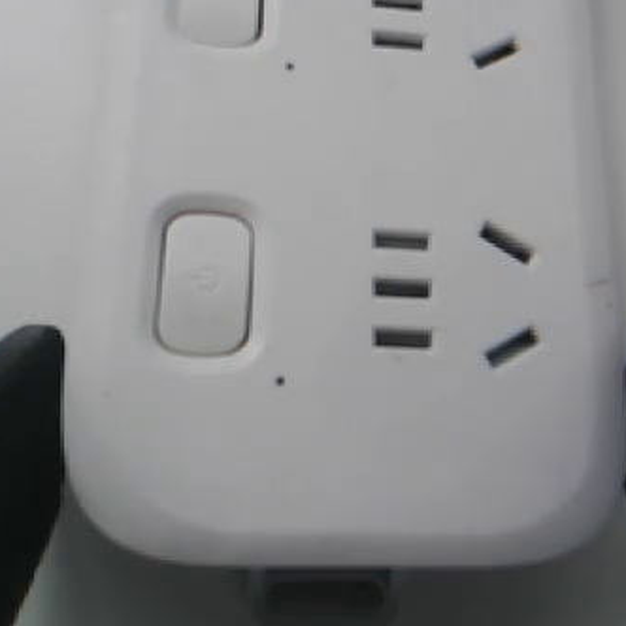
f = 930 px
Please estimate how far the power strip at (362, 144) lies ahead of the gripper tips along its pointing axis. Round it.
2 cm
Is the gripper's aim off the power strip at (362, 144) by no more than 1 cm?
No
